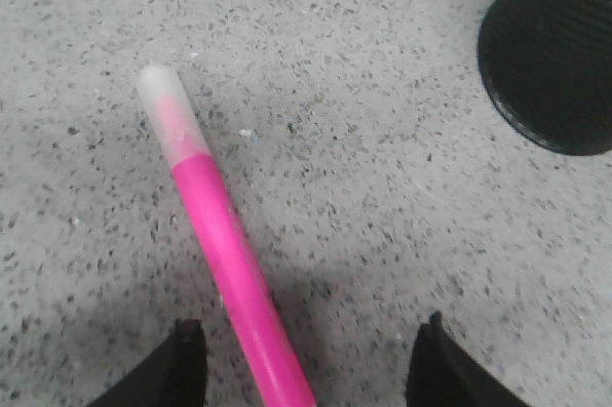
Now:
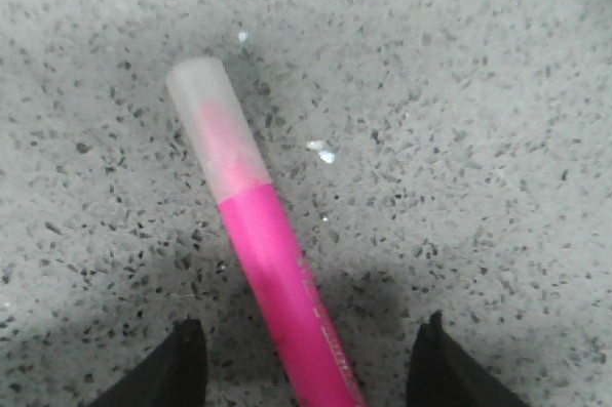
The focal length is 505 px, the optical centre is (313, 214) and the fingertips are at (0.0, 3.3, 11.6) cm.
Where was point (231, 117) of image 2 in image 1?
[181, 107]
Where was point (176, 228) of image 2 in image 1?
[139, 189]
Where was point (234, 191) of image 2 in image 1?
[182, 157]
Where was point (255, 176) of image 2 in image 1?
[198, 148]
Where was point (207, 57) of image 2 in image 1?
[166, 66]
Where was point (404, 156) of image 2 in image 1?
[312, 142]
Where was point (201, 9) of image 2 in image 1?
[163, 35]
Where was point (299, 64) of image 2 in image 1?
[234, 75]
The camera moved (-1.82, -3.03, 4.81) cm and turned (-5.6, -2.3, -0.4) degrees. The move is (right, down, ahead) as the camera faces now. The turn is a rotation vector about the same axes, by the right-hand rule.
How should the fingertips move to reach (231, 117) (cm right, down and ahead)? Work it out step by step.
Match in image 1: (181, 107)
Lens distortion: small
With the camera's turn undone = (181, 107) rotated by (5.6, 2.3, 0.4) degrees = (200, 55)
Parallax in y = 55 - 117 = -62 px
Pixels from centre = 55 - 214 = -159 px
Depth = (focal length * move down - pixels from centre * move ahead) / parallax = (505 * (-3.03) - (-159) * 4.81) / (-62) = (-1530.15 - (-764.79)) / (-62) = -765.36 / (-62) = 12.3 cm
Right of the camera = (x - centre x) * depth / focal length = (231 - 313) * 12.3 / 505 = -2.0 cm
Down from the camera = (y - centre y) * depth / focal length = (117 - 214) * 12.3 / 505 = -2.4 cm
From the fingertips = (right, down, depth) - fingertips = (-2.0, -2.4, 12.3) - (0.0, 3.3, 11.6) = (-2.0, -5.7, 0.7) cm
Would closing now pinch that exact spot? no
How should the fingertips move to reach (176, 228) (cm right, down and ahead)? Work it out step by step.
Match in image 1: (139, 189)
Lens distortion: small
With the camera's turn undone = (139, 189) rotated by (5.6, 2.3, 0.4) degrees = (160, 139)
Parallax in y = 139 - 228 = -89 px
Pixels from centre = 139 - 214 = -75 px
Depth = (focal length * move down - pixels from centre * move ahead) / parallax = (505 * (-3.03) - (-75) * 4.81) / (-89) = (-1530.15 - (-360.75)) / (-89) = -1169.4 / (-89) = 13.1 cm
Right of the camera = (x - centre x) * depth / focal length = (176 - 313) * 13.1 / 505 = -3.6 cm
Down from the camera = (y - centre y) * depth / focal length = (228 - 214) * 13.1 / 505 = 0.4 cm
From the fingertips = (right, down, depth) - fingertips = (-3.6, 0.4, 13.1) - (0.0, 3.3, 11.6) = (-3.6, -2.9, 1.5) cm
Would closing now pinch that exact spot? no
